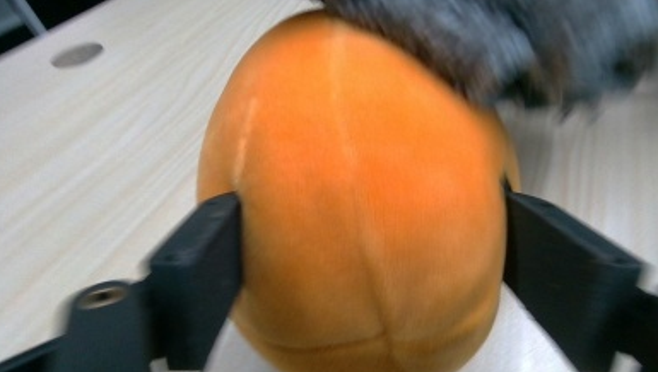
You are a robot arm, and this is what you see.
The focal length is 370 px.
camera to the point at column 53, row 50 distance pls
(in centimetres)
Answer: approximately 39.9 cm
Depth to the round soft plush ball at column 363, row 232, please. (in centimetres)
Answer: approximately 7.8 cm
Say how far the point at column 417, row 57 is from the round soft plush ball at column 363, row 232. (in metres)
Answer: approximately 0.052 m
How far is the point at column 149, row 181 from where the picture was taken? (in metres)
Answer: approximately 0.246 m
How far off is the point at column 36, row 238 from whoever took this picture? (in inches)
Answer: approximately 8.8 in
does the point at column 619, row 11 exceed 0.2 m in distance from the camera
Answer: nope
